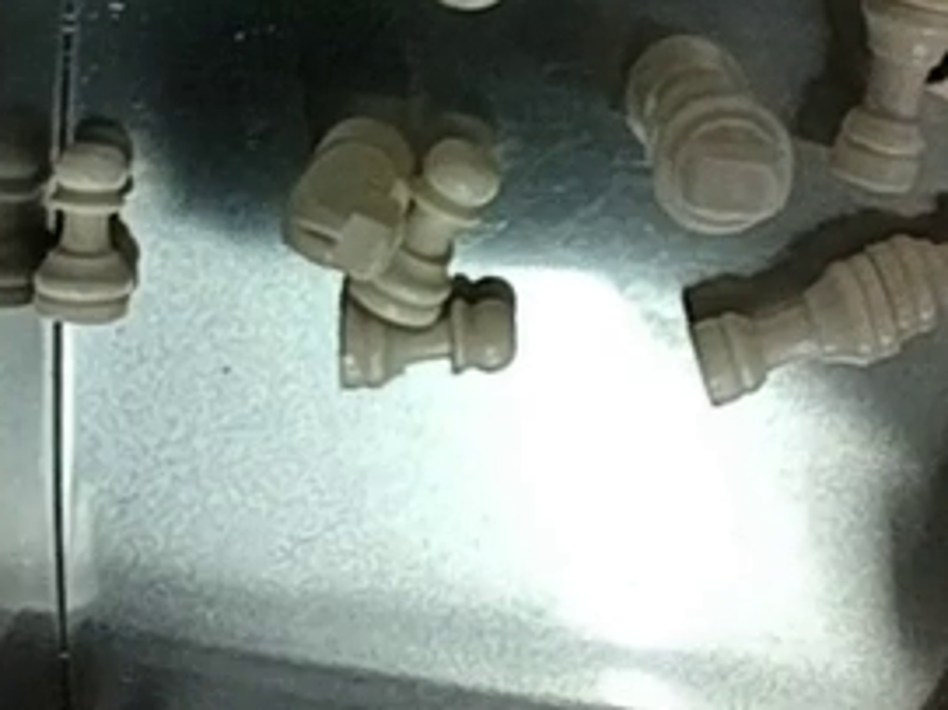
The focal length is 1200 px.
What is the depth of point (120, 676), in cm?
22.1
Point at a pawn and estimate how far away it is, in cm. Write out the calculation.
Location: (89, 278)
Edges: (85, 138), (85, 323)
Span in the image = 323 - 138 = 185 px
Actual span ≈ 2.9 cm
Depth = focal length * actual span / span in the image = 1200 * 2.9 / 185 = 18.8 cm
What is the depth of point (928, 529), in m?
0.20
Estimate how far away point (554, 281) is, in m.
0.19
